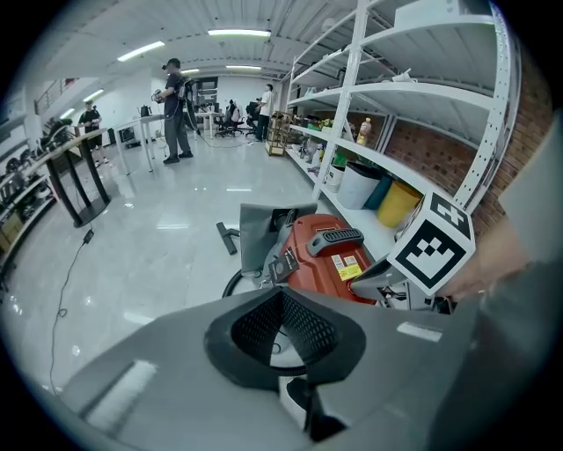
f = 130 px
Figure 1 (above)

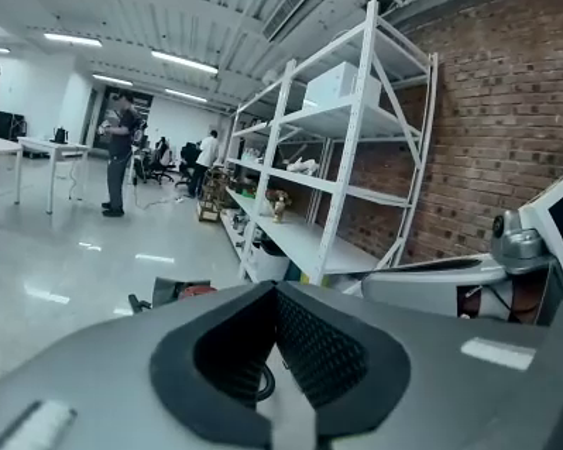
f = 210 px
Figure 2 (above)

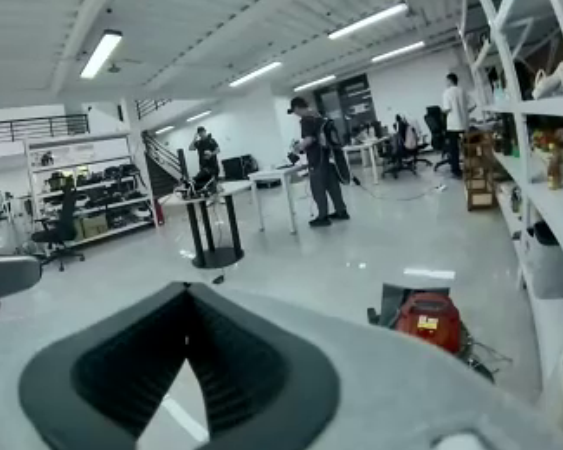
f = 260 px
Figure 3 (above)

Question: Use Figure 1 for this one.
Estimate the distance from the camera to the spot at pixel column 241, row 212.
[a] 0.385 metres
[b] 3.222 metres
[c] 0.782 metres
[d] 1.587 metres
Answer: a

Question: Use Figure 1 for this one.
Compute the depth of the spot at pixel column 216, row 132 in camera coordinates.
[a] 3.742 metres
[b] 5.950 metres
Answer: a

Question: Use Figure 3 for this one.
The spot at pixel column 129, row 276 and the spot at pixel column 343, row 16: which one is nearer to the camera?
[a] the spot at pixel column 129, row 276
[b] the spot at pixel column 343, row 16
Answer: a

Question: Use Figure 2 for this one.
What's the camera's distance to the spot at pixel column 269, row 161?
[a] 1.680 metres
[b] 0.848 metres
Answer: a

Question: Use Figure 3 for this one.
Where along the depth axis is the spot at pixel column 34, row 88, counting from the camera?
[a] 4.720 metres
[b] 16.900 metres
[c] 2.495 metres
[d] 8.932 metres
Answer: c

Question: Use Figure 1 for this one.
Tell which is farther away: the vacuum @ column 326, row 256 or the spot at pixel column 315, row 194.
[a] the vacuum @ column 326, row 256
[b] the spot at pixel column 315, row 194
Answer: b

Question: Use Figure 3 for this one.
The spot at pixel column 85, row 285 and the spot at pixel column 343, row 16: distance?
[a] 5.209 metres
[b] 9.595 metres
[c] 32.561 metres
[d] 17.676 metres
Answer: a

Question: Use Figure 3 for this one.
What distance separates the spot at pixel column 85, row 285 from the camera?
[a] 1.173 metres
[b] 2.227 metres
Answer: b

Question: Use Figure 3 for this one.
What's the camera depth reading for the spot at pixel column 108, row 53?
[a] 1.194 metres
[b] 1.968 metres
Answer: b

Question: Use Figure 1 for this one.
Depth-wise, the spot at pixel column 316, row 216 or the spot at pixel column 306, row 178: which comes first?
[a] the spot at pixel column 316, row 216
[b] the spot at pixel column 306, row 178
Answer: a

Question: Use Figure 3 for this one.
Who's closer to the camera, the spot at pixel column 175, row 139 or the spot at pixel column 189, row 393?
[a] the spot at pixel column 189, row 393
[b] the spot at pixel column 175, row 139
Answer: a

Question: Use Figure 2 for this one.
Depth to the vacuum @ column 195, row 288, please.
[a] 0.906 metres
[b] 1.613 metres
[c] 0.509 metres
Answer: a

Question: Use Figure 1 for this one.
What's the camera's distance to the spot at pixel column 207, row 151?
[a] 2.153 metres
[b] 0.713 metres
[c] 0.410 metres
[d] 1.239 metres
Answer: a

